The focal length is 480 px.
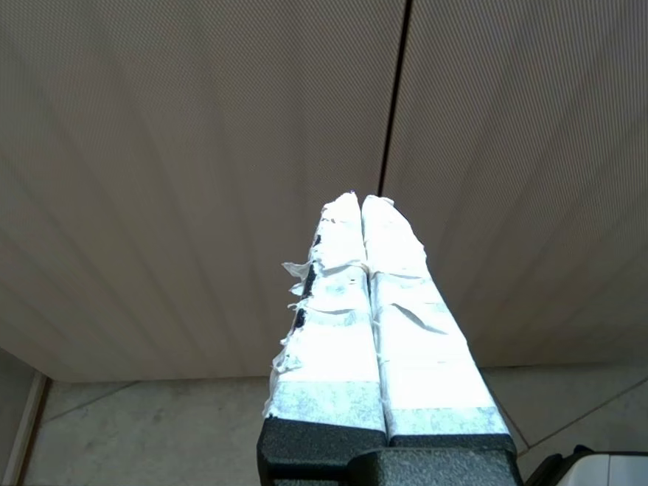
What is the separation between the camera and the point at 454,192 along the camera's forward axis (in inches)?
12.91

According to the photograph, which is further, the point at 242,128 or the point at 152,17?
the point at 242,128

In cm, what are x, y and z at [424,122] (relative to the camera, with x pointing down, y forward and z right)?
(-6.9, 27.1, 5.7)

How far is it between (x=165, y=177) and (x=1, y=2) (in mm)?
124

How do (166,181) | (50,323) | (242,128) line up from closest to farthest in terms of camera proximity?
(242,128) → (166,181) → (50,323)

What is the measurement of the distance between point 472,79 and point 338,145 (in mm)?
82

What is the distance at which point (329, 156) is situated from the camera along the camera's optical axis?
0.958ft

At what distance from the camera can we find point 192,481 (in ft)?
2.12

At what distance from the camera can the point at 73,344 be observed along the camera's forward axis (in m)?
0.54

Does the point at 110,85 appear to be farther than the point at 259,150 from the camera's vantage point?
No

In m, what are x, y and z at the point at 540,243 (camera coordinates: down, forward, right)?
(0.001, 0.395, 0.179)

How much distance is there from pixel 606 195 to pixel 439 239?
12.1 centimetres

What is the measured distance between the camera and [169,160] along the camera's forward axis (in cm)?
28.9

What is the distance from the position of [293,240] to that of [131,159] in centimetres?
13.4

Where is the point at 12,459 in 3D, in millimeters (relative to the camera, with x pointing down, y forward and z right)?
(283, 614, -407)

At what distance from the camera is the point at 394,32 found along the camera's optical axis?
8.70 inches

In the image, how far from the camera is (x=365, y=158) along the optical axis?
295 mm

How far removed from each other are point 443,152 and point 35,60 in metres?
0.22

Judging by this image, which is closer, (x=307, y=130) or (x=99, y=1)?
(x=99, y=1)

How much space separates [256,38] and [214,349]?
42.5cm

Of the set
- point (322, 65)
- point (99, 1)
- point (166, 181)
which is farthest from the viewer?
point (166, 181)

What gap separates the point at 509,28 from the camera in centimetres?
22.2

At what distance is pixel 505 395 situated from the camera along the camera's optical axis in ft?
2.34
